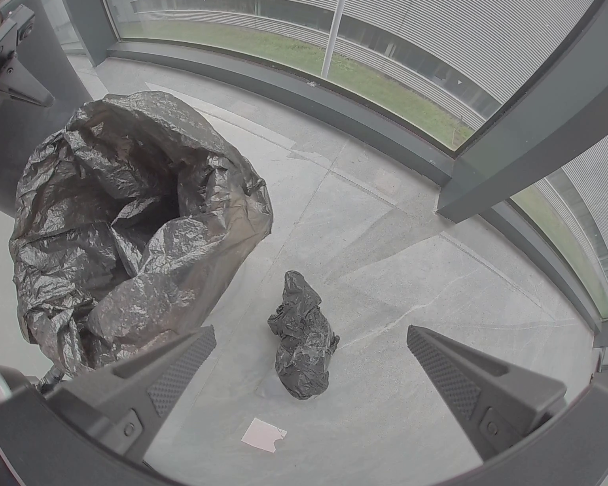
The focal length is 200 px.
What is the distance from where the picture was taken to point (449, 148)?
1.280ft

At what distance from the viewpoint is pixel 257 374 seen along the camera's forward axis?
0.300m

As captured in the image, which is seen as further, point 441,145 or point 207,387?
point 441,145

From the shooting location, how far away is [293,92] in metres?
0.395

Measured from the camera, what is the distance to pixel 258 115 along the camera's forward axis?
417 mm

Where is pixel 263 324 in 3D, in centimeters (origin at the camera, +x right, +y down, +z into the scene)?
(-6.5, 13.3, 32.1)

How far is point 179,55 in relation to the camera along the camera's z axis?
1.369 ft

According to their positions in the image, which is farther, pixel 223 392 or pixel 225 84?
pixel 225 84

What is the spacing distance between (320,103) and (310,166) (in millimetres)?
156

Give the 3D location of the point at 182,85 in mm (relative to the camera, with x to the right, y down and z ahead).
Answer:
(-345, -435, 428)

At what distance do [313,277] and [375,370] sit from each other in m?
0.196

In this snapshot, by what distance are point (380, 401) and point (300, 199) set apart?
0.395m

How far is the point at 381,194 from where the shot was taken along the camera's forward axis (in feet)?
1.286

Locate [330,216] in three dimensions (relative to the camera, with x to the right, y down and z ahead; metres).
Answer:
(0.048, -0.049, 0.371)

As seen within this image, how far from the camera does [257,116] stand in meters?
0.416

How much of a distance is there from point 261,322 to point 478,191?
1.437 feet

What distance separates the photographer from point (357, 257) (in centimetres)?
35.8

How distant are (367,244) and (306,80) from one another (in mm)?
416

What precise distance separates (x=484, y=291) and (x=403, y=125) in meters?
0.421

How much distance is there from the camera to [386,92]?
0.397 m
